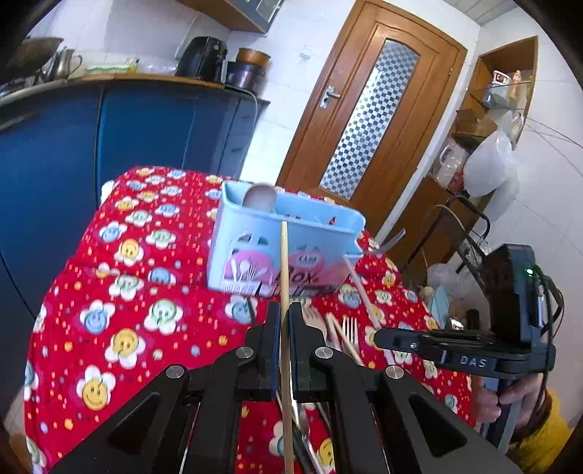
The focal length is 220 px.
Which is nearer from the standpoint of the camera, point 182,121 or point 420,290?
point 420,290

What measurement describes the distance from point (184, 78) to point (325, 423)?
935mm

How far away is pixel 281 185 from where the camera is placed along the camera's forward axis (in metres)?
1.649

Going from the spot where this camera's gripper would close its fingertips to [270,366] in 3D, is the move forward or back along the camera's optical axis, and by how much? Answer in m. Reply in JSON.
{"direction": "back", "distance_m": 0.056}

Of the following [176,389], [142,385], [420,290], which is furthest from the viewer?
[420,290]

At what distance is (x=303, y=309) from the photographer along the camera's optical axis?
0.266m

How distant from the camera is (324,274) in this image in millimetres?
278

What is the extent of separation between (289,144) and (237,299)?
1473mm

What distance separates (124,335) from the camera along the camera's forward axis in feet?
0.515

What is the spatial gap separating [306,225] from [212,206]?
0.739ft

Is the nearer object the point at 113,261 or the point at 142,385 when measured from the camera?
the point at 142,385

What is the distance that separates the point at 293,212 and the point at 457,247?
0.496 meters

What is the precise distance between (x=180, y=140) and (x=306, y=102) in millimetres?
945

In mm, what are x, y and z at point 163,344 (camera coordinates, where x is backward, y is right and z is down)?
(-170, -113, 86)

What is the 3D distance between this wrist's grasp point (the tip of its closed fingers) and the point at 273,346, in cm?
4.8

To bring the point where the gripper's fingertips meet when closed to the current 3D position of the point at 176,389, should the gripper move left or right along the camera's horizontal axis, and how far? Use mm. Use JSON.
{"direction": "left", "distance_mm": 35}

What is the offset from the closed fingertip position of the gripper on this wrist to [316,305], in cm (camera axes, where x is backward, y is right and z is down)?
(-15.4, 3.9, 3.7)

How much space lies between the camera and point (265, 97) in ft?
4.368

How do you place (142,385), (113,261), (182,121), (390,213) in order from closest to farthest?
(142,385), (113,261), (182,121), (390,213)

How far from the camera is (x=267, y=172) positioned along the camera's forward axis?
5.323 feet

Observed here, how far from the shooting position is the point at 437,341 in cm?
13.2

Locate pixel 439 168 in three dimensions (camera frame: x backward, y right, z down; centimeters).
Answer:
(-106.5, 92.1, -48.8)

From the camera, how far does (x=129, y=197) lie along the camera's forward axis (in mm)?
302

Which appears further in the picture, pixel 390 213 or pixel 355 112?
pixel 390 213

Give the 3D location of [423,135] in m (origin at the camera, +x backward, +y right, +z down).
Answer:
(-1.191, 0.937, -0.786)

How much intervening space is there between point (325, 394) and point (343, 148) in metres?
1.586

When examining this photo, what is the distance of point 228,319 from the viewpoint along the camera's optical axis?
222mm
